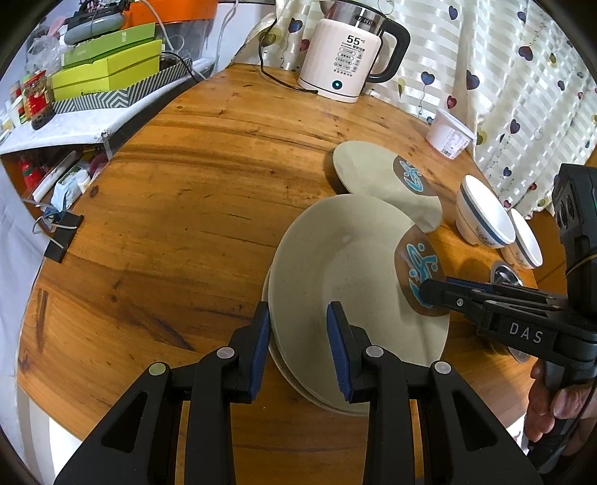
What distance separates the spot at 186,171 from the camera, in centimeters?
19.7 cm
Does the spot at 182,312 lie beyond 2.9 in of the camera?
yes
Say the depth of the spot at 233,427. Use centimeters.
10.3 cm
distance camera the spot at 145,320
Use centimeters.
12.3 cm
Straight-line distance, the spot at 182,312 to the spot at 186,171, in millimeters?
138 mm
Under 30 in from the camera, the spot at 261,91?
yes
